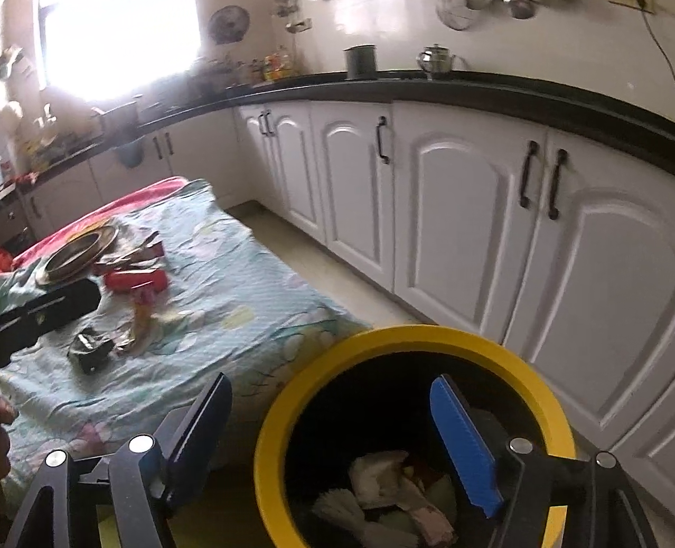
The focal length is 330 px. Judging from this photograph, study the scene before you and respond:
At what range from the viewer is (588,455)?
53.2 cm

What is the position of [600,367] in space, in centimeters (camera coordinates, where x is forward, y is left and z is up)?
(47.2, -53.4, -17.6)

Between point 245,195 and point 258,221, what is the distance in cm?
21.0

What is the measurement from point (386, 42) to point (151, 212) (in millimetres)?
1322

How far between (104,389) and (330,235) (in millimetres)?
1077

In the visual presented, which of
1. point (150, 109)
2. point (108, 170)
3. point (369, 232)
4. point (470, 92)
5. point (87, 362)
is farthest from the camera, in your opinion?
point (150, 109)

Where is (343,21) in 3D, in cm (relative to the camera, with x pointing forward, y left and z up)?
(137.0, -3.8, 138.0)

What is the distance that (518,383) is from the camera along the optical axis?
0.884ft

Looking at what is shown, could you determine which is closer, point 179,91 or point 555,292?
point 555,292

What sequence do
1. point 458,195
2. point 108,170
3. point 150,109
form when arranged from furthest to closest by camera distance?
point 150,109
point 108,170
point 458,195

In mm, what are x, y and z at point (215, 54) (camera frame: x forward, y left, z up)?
(1764, 834, 1557)

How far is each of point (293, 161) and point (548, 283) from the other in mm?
1064

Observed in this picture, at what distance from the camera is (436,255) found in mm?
813

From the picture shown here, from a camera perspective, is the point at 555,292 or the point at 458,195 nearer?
the point at 555,292

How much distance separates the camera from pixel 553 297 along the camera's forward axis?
1.786ft

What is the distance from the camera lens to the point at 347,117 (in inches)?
34.46

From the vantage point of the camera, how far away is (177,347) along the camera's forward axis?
279 millimetres

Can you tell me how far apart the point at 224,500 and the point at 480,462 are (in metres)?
0.27

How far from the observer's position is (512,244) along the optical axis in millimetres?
594

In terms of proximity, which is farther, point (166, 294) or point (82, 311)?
point (166, 294)

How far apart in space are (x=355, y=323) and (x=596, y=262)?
0.45 meters

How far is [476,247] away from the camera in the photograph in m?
0.68

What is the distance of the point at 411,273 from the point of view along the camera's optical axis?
3.063 feet
